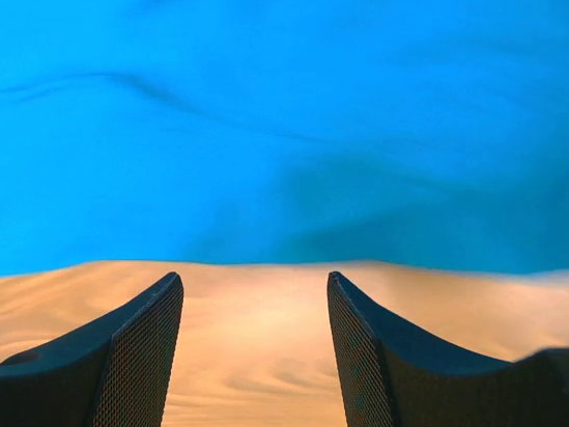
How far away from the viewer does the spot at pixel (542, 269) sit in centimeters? Close to 17.1 cm.
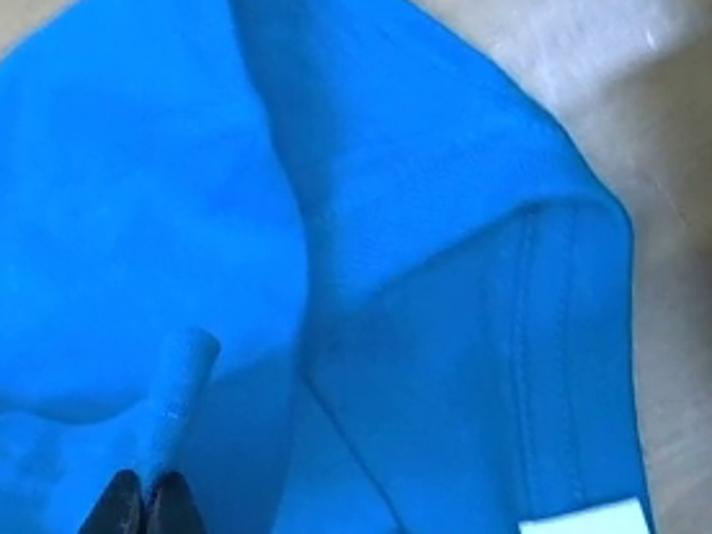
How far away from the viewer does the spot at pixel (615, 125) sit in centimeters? Close to 20.8 cm.
